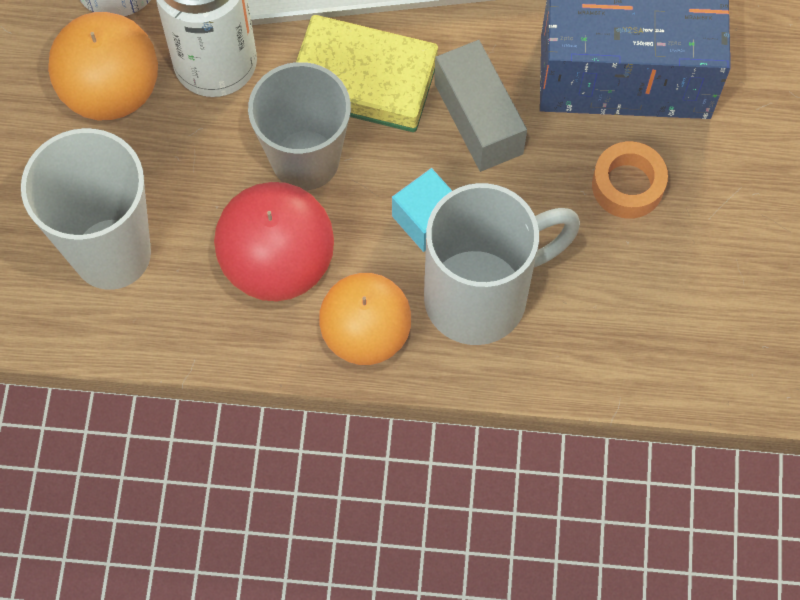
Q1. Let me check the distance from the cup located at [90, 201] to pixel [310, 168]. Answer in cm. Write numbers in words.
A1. fifteen centimetres

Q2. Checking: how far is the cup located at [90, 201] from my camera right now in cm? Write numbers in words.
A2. one hundred ten centimetres

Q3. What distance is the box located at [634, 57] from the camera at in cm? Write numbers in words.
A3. one hundred nine centimetres

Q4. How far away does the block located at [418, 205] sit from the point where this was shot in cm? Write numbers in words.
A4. one hundred nine centimetres

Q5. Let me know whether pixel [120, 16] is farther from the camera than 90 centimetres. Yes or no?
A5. yes

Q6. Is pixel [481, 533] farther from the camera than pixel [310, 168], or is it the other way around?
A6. pixel [481, 533]

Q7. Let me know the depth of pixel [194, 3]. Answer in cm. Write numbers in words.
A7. one hundred five centimetres

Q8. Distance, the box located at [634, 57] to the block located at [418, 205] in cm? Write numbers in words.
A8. eighteen centimetres

